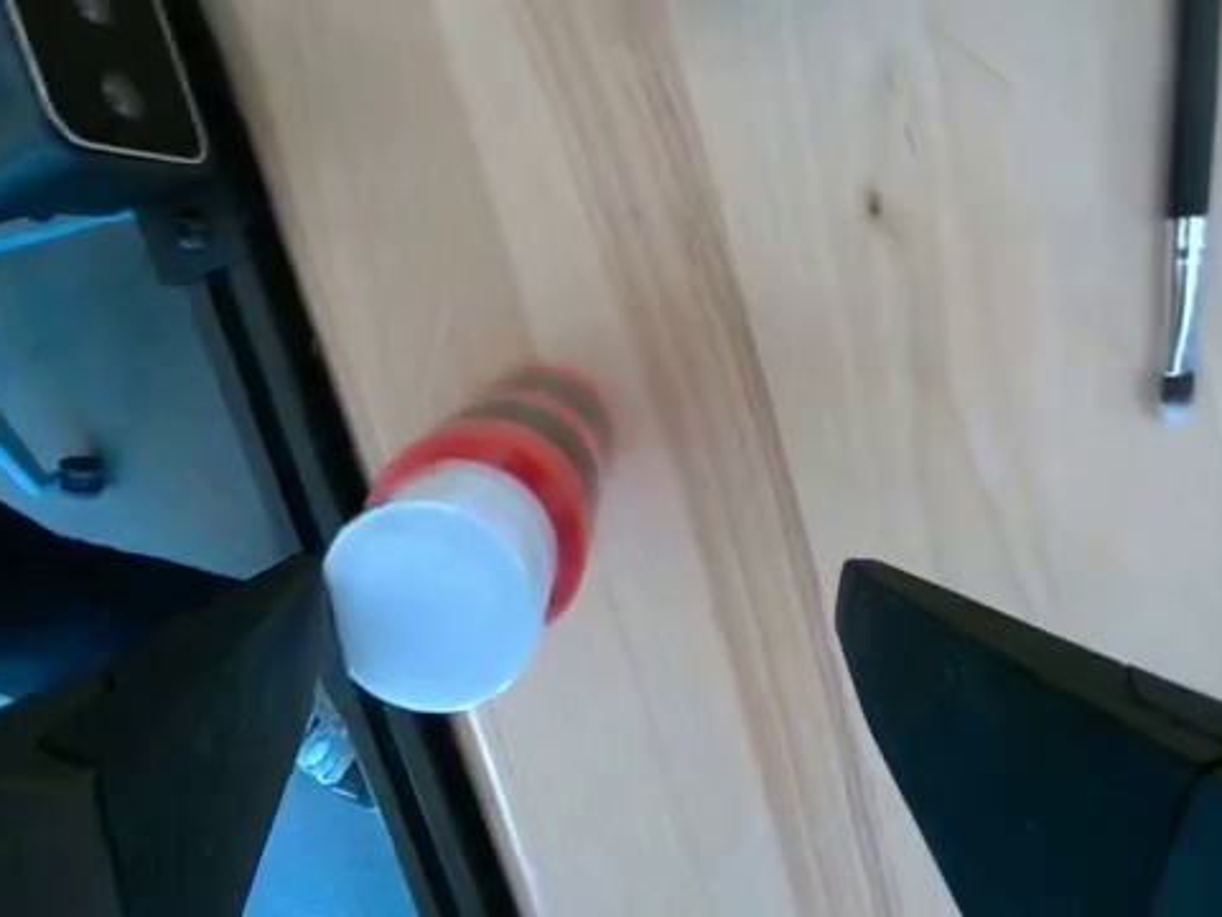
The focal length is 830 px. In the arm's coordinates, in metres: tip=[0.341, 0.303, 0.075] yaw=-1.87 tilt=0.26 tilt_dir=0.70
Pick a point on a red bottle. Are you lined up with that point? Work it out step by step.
Red bottle: pixel (469, 548)
Spot straight below the gripper: (604, 557)
Offset right in the image: about -0.012 m
Offset up in the image: about 0.010 m
Image right, in the arm's axes = (cos(yaw), sin(yaw)) = (cos(-1.87), sin(-1.87)) = (-0.295, -0.956)
Image up, in the arm's axes = (-sin(yaw), cos(yaw)) = (0.956, -0.295)
Move = offset right * image right + offset up * image up = -0.012 * (-0.295, -0.956) + 0.010 * (0.956, -0.295) = (0.013, 0.009) m
Target = tip + move = (0.341, 0.303) + (0.013, 0.009) = (0.354, 0.312) m
Length of the move = sqrt(0.013^2 + 0.009^2) = 0.016 m
Lined up (within 0.02 m)? 0.016 < 0.02, so yes
